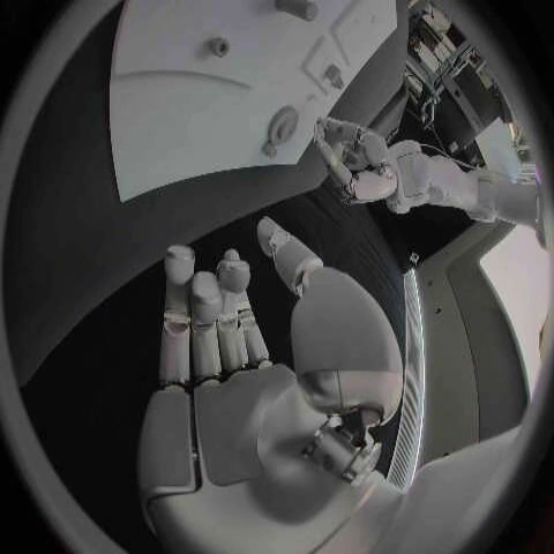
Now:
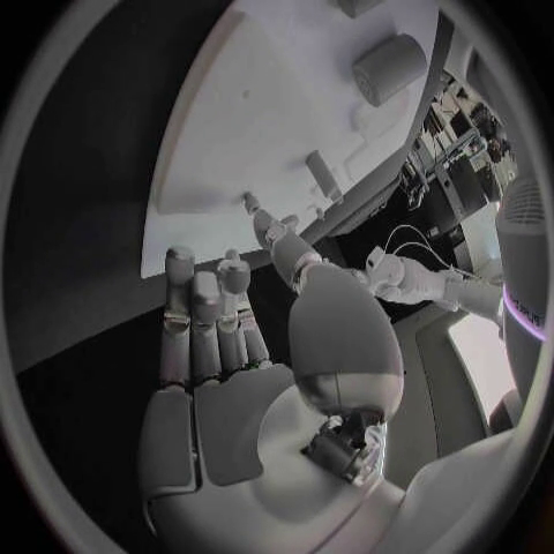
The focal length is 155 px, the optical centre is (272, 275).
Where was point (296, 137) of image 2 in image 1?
out of view
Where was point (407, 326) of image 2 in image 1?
[436, 263]
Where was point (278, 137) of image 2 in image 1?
out of view
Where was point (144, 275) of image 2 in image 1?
[122, 193]
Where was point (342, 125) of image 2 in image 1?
out of view
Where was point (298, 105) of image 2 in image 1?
out of view
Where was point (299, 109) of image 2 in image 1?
out of view
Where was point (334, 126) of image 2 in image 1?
out of view
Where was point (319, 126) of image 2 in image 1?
out of view
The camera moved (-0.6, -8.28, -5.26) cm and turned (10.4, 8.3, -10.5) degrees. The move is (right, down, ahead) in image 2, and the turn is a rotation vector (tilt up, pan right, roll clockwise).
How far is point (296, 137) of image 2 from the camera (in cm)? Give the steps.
In image 1: out of view, so can't triangulate
Estimated depth ≈ 11.1 cm
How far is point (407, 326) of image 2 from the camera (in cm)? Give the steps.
In image 1: (436, 263)
Lens distortion: too large to triangulate
Estimated depth ≈ 270.3 cm
